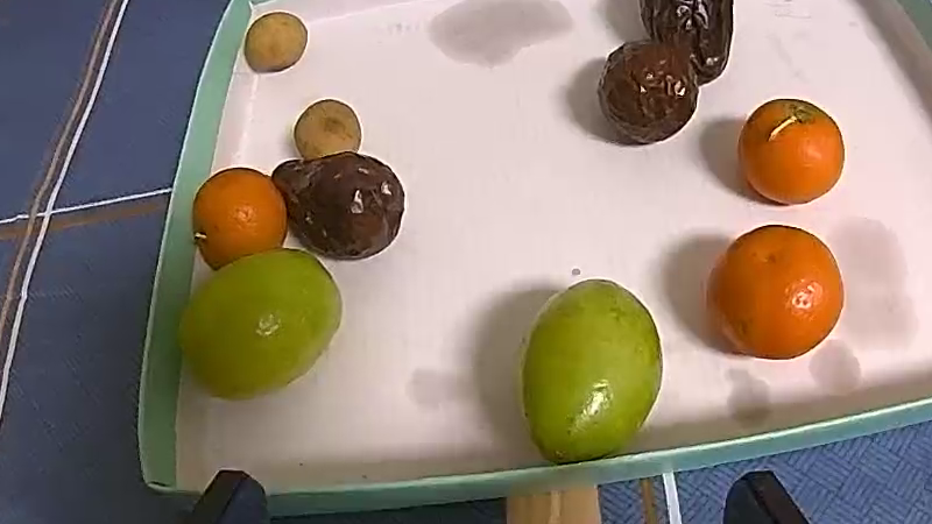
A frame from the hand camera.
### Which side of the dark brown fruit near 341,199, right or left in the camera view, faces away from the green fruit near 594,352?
Left.

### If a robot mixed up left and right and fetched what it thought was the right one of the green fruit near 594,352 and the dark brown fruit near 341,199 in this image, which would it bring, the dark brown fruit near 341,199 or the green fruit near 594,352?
The dark brown fruit.

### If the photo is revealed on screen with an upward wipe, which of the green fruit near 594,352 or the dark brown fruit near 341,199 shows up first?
The green fruit.

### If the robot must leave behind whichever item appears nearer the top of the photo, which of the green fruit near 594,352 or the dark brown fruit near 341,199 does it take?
The green fruit.

